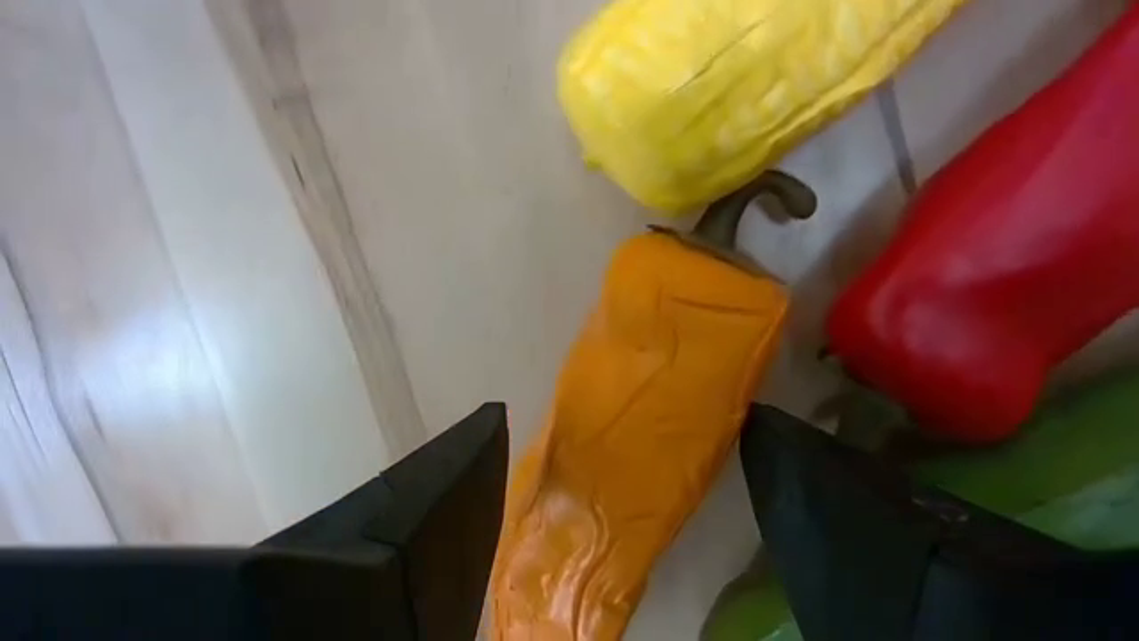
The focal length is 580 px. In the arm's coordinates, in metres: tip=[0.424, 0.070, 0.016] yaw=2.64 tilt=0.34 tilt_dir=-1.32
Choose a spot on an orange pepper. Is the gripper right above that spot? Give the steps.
Orange pepper: at (641, 428)
Where the gripper would land: (627, 426)
Error right in the image ≈ 0.003 m
Error up in the image ≈ 0.001 m
Image right, in the arm's axes = (cos(yaw), sin(yaw)) = (cos(2.64), sin(2.64)) = (-0.877, 0.481)
Image up, in the arm's axes = (-sin(yaw), cos(yaw)) = (-0.481, -0.877)
Move = error right * image right + error up * image up = 0.003 * (-0.877, 0.481) + 0.001 * (-0.481, -0.877) = (-0.003, 0.001) m
Goal = tip + move = (0.424, 0.070) + (-0.003, 0.001) = (0.421, 0.071) m
Distance to move = sqrt((-0.003)^2 + 0.001^2) = 0.003 m
Lined up (within 0.02 m)? 0.003 < 0.02, so yes
